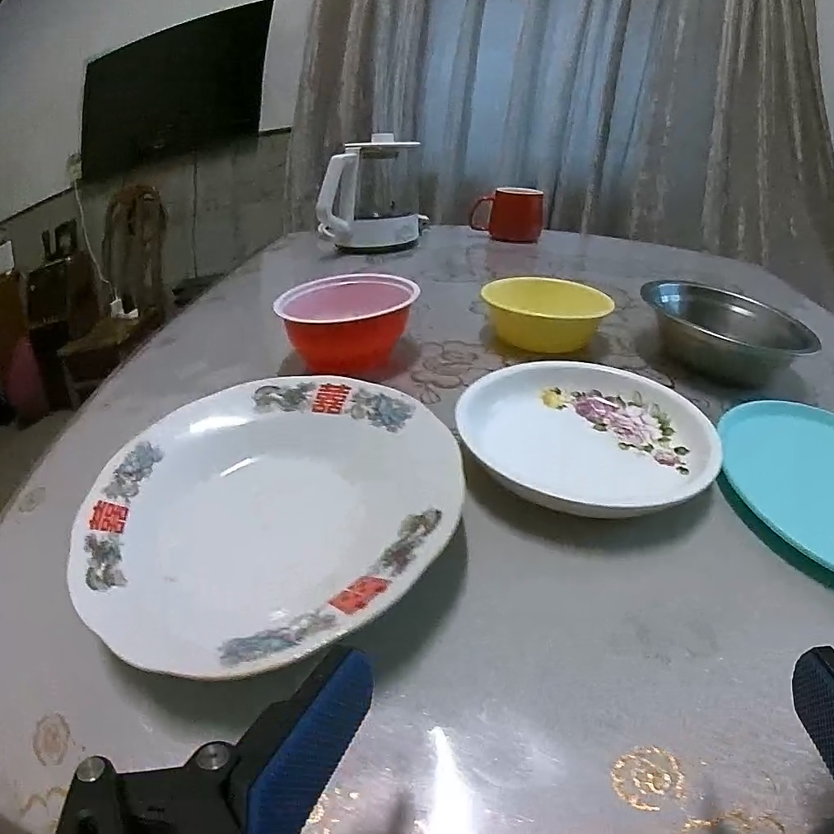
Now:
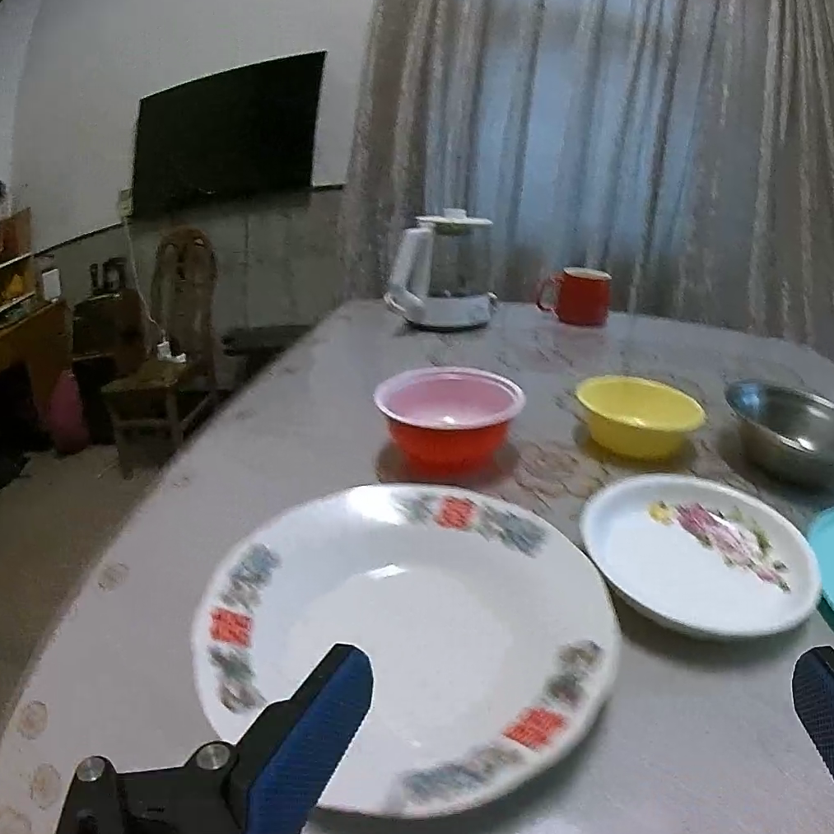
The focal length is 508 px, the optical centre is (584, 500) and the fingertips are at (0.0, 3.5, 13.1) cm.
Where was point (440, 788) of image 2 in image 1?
[253, 652]
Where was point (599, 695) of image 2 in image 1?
[428, 559]
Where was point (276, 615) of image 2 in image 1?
[153, 505]
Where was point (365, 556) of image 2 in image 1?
[243, 445]
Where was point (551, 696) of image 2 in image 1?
[384, 564]
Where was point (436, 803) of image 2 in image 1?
[242, 665]
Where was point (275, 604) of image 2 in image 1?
[152, 495]
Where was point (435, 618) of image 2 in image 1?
[300, 500]
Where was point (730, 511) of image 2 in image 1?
[631, 396]
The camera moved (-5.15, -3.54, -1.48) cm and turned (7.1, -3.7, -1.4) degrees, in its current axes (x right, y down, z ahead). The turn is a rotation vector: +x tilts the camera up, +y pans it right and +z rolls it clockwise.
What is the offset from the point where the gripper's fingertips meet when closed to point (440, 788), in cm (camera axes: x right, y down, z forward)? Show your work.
Match in image 1: (253, 652)
Lens distortion: too large to triangulate
Depth by eye ≈ 14.9 cm
Right of the camera ≈ -4.9 cm
Down from the camera ≈ 9.9 cm
Offset = (right, down, depth) - fingertips = (-4.9, 9.9, 14.9) - (0.0, 3.5, 13.1) = (-4.9, 6.4, 1.8) cm
Would closing now pinch that exact spot? no
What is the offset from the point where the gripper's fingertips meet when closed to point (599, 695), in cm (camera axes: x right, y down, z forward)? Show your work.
Match in image 1: (428, 559)
Lens distortion: small
With the camera's turn undone = (428, 559) rotated by (-7.1, 3.7, 1.4) degrees = (458, 619)
Disparity in x = 458 - 599 = -141 px
Pixels from centre = 458 - 584 = -126 px
Depth = (focal length × move right - pixels from centre × move ahead) / disparity = (508 × (-5.15) - (-126) × (-1.48)) / (-141) = (-2616.2 - 186.48) / (-141) = -2802.68 / (-141) = 19.9 cm
Right of the camera ≈ 0.6 cm
Down from the camera ≈ 8.0 cm
Offset = (right, down, depth) - fingertips = (0.6, 8.0, 19.9) - (0.0, 3.5, 13.1) = (0.6, 4.5, 6.8) cm
Would closing now pinch that exact spot? no
